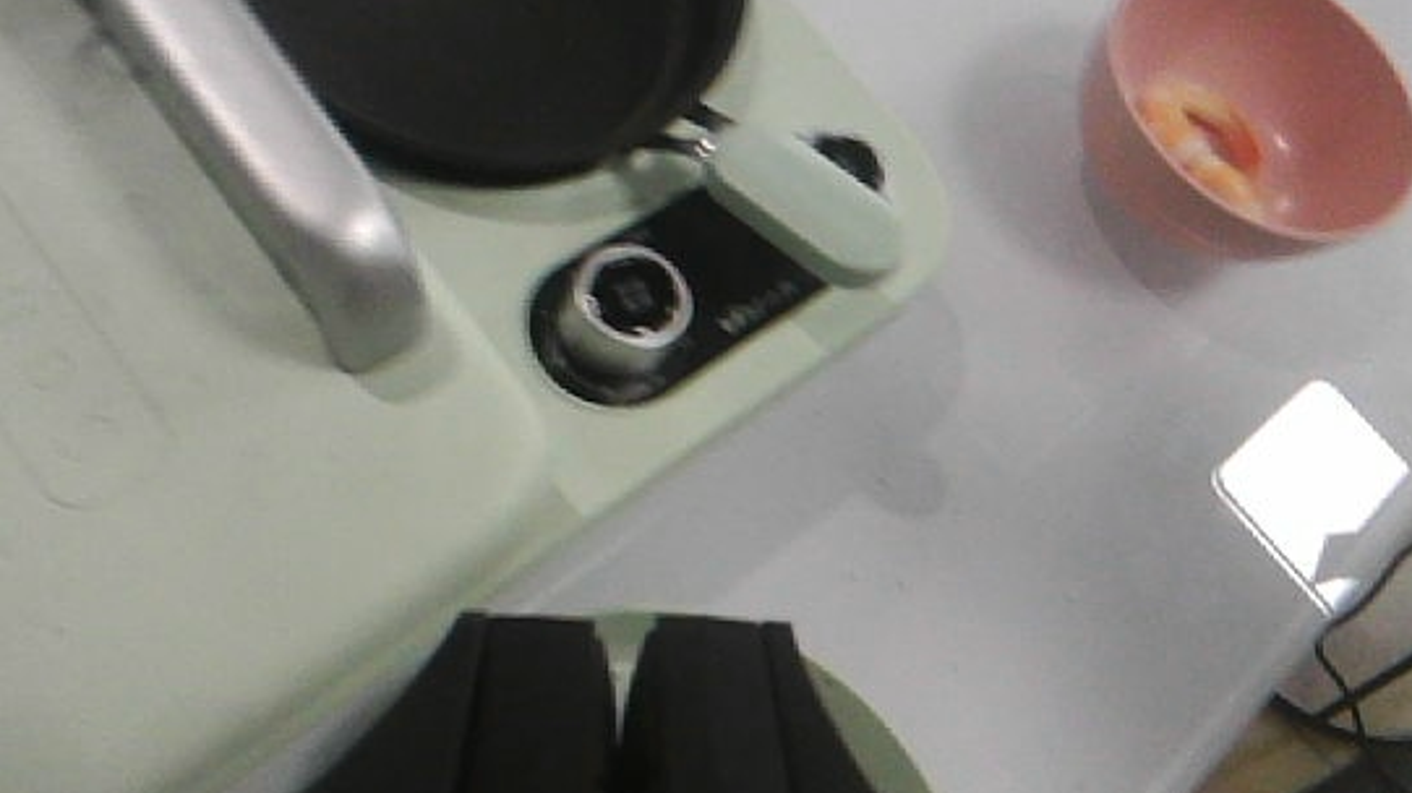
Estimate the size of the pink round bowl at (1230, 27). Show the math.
True size: about 13.6 cm
Edge pixels: (1107, 24), (1389, 213)
Size in the image = sqrt((1389 - 1107)^2 + (213 - 24)^2) = 339 px
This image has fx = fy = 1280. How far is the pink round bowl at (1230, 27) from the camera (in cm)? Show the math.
Depth = focal length * true size / size in the image = 1280 * 13.6 / 339 = 51.4 cm
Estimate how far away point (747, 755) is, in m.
0.093
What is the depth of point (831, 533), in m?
0.428
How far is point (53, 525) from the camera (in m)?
0.261
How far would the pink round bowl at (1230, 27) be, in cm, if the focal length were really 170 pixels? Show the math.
Depth = focal length * true size / size in the image = 170 * 13.6 / 339 = 6.8 cm
